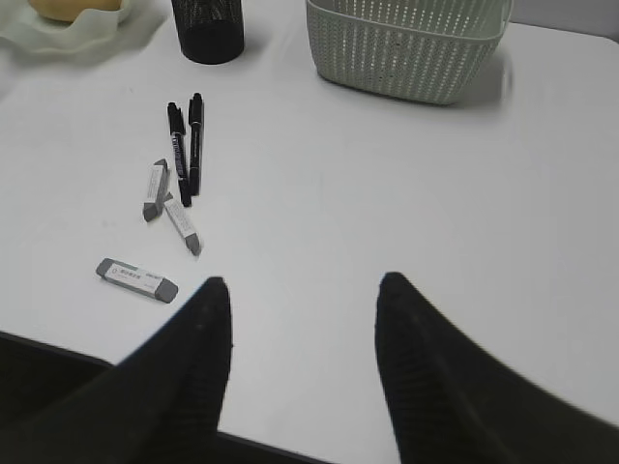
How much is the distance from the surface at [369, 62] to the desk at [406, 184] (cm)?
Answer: About 14 cm.
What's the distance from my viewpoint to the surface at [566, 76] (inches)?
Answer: About 22 in.
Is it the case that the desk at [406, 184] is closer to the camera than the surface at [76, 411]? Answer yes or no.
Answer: No.
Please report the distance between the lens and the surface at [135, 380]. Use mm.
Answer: About 75 mm.
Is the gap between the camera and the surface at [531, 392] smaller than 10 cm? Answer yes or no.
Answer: Yes.
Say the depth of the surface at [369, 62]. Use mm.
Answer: About 486 mm.
